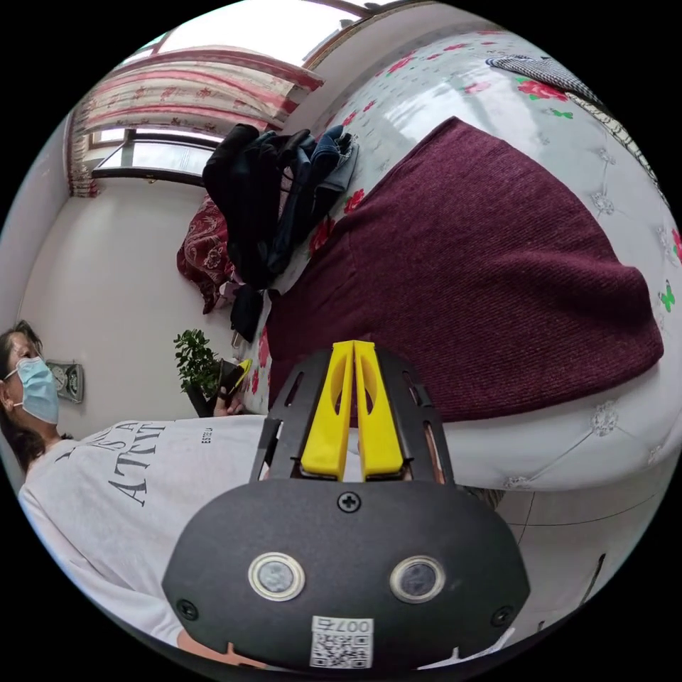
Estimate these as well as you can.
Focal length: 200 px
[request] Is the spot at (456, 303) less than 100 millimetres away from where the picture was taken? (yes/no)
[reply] No
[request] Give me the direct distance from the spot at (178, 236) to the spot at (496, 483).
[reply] The distance is about 2245 millimetres.
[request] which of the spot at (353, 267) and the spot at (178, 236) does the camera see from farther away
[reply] The farther one is the spot at (178, 236).
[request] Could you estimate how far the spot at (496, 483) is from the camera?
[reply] That's 150 millimetres.
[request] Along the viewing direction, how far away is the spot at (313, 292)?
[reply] Maybe 513 millimetres.
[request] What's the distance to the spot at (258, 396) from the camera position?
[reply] Close to 847 millimetres.
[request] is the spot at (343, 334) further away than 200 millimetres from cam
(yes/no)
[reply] Yes
